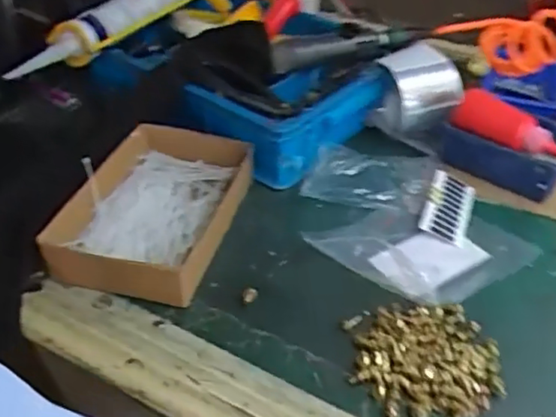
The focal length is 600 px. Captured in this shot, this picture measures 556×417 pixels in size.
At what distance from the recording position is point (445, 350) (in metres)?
0.486

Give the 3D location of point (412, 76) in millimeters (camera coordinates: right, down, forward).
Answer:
(163, -160, 723)

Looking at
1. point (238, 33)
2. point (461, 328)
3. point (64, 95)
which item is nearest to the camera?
point (461, 328)

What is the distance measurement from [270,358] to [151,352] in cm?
9.9

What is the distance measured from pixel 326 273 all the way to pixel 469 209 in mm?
189

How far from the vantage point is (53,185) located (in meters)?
0.633

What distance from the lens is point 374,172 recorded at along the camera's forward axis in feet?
2.319

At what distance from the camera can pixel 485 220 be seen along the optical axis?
63.8 cm

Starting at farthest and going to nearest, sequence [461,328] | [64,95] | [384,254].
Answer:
[64,95] → [384,254] → [461,328]

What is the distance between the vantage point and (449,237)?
2.009 feet

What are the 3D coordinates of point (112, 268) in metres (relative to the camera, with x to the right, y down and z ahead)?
(-0.147, 0.053, 0.530)

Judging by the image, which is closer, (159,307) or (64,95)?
(159,307)

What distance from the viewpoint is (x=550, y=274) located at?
57.4cm

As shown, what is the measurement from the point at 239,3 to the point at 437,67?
1.132 ft

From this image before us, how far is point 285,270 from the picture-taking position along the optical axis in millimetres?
579

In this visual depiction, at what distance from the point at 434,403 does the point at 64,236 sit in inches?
13.58

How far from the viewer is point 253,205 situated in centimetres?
66.2

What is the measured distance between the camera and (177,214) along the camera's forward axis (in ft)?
2.013

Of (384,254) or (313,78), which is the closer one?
(384,254)

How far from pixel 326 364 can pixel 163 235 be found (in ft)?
0.683

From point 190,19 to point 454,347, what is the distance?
0.656 metres

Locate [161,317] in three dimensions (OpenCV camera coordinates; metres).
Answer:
(-0.104, 0.097, 0.533)

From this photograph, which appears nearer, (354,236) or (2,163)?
(354,236)
